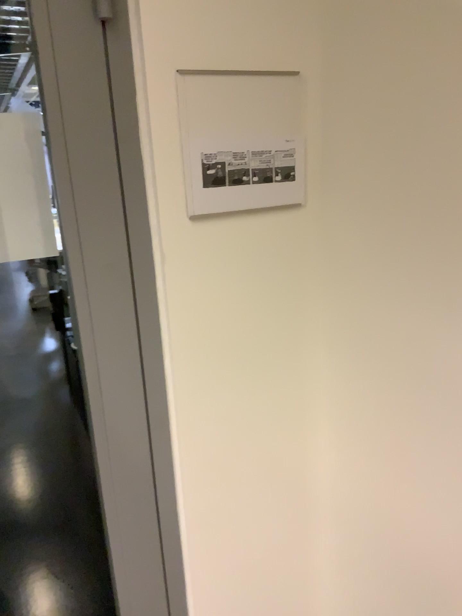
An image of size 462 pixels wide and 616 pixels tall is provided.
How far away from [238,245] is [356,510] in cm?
55

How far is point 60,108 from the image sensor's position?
0.73 m

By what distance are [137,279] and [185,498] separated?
42 centimetres

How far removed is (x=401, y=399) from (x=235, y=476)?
0.36 m

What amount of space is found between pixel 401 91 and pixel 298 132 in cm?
21

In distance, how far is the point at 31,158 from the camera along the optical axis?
772 mm

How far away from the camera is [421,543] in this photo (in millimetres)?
821

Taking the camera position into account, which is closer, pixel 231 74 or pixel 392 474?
pixel 231 74

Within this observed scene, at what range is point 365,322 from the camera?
0.86m

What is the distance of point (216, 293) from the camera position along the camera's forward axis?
877 mm

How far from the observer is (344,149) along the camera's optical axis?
0.83 metres

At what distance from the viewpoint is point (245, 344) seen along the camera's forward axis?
0.93 meters

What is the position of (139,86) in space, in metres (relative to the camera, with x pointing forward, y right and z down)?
(0.76, -0.13, -0.32)

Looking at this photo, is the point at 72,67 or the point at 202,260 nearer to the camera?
the point at 72,67

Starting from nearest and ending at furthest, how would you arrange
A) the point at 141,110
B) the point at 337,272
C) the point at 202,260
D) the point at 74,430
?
the point at 141,110
the point at 202,260
the point at 337,272
the point at 74,430

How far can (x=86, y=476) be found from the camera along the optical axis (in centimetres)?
263

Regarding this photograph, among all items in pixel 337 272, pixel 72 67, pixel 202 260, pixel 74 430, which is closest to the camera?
pixel 72 67

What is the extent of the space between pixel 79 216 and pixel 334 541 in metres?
0.82

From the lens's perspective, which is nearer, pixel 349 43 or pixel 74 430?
pixel 349 43

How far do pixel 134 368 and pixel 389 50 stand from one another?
0.62 meters

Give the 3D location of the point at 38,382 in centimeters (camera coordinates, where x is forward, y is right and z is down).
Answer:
(382, -142, 60)

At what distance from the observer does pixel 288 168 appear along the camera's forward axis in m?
0.88

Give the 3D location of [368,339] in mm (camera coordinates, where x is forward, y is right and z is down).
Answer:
(863, 231, 64)
